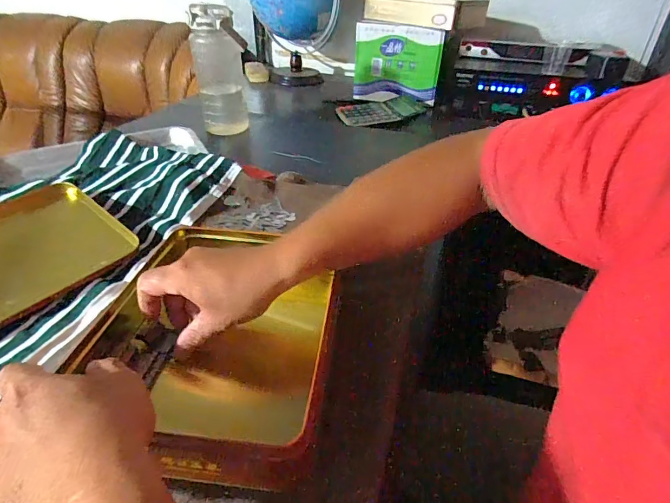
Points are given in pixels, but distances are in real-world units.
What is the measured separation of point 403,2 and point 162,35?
929mm

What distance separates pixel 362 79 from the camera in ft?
3.609

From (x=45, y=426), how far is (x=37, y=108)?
77.01 inches

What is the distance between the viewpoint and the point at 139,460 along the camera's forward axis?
0.725 ft

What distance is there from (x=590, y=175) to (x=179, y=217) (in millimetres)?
489

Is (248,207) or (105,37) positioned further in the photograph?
(105,37)

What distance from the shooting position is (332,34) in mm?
1260

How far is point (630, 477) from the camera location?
274 mm

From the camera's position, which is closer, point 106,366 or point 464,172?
point 106,366

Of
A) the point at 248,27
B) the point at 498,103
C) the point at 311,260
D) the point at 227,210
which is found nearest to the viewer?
the point at 311,260

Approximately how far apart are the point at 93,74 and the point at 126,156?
108.8cm

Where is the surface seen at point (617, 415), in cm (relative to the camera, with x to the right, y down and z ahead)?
(20.8, 12.0, 30.0)

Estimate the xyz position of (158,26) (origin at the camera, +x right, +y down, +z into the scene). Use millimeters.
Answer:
(-655, -833, 1450)

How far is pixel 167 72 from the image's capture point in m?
1.369

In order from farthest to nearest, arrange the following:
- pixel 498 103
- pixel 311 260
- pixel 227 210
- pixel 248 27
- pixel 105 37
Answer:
pixel 248 27 > pixel 105 37 > pixel 498 103 > pixel 227 210 > pixel 311 260

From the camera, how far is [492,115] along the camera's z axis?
98.7 cm

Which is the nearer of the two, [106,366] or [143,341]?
[106,366]

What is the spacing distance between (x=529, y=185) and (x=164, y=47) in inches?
60.88

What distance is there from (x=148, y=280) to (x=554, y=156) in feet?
1.157

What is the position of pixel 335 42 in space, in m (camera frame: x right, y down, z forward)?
(0.000, -0.701, 1.312)

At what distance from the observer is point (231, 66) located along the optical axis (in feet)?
2.705

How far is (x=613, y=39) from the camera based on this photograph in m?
1.094

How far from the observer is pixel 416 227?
1.310ft
